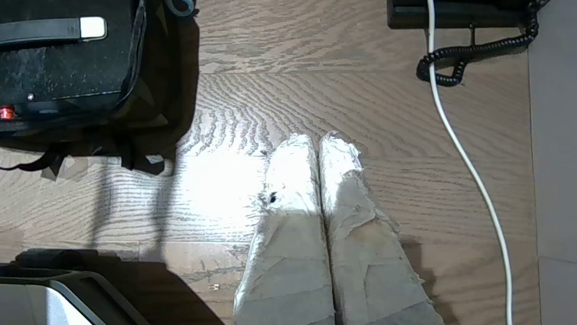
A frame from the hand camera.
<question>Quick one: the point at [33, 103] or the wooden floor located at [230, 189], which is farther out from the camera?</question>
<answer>It would be the wooden floor located at [230, 189].</answer>
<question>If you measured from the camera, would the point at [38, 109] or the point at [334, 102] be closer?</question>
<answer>Should be the point at [38, 109].</answer>
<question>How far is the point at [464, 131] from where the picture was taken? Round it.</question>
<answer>63 cm from the camera.</answer>
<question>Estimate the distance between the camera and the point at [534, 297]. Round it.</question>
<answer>Looks like 61 cm.</answer>
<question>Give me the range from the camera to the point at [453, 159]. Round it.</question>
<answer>Maybe 63 cm.</answer>
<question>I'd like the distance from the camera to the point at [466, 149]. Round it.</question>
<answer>About 63 cm.</answer>
